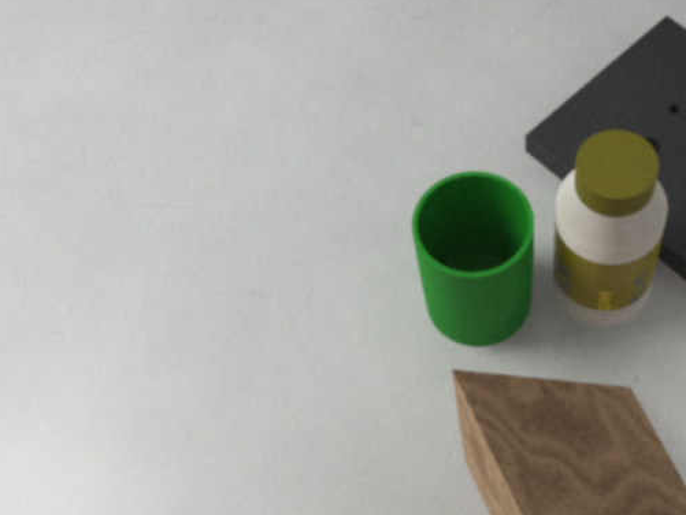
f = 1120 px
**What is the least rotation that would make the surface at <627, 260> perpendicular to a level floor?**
~0 degrees

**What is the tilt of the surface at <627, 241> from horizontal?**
~66 degrees

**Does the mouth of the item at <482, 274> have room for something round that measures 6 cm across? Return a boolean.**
False

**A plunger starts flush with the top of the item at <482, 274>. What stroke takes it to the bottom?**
~6 cm

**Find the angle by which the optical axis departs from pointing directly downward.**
~30 degrees

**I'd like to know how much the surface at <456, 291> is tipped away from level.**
~90 degrees

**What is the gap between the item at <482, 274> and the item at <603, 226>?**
~1 cm

